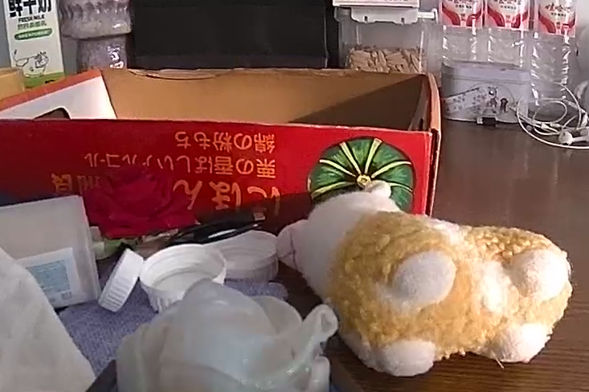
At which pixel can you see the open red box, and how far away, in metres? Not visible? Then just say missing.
(192, 156), 0.343 meters
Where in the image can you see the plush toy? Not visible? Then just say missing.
(449, 296)
